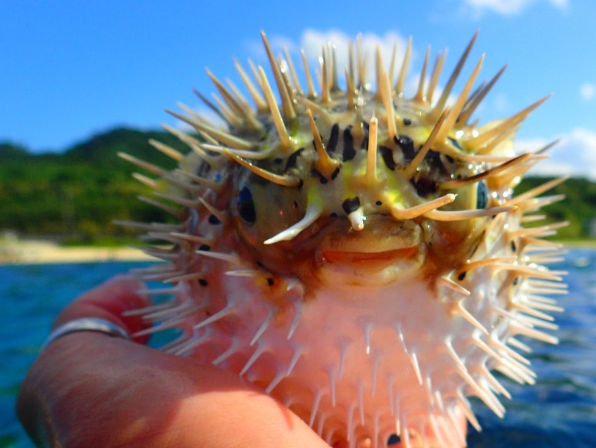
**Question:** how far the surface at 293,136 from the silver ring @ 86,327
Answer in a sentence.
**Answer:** As the crow flies, the surface at 293,136 to the silver ring @ 86,327 is 84 mm.

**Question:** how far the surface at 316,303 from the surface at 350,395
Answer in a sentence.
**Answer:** As the crow flies, the surface at 316,303 to the surface at 350,395 is 24 mm.

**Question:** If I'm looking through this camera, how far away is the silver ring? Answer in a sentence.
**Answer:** The distance between the lens and the silver ring is 181 mm.

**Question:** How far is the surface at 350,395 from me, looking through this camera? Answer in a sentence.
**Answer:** The surface at 350,395 appears at a camera distance of 147 mm.

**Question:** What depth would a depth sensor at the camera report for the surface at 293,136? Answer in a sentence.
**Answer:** The range from the camera to the surface at 293,136 is 141 mm.

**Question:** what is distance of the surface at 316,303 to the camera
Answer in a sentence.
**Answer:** The depth of the surface at 316,303 is 134 mm.

